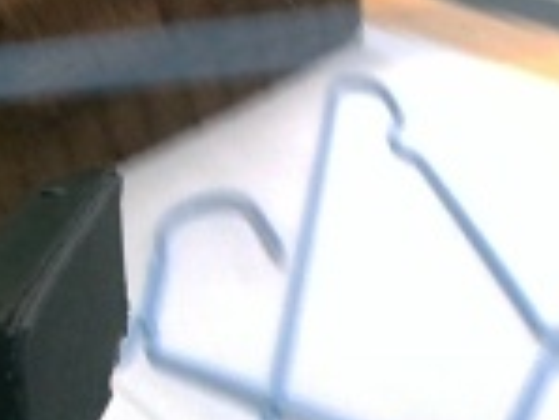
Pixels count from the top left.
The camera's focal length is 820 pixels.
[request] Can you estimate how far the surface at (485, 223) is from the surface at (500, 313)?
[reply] 2.2 inches.
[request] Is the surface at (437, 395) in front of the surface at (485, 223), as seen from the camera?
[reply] Yes.
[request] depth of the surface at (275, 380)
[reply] 12.1 inches.
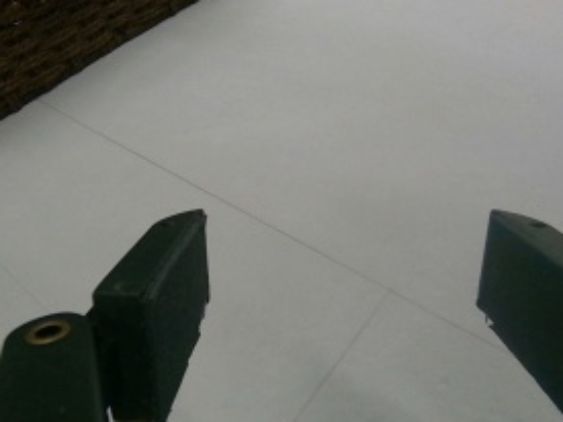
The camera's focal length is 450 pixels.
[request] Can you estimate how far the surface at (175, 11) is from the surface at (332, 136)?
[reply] 8.8 inches.
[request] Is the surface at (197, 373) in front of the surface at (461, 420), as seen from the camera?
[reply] No.
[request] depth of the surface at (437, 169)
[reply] 8.7 inches.
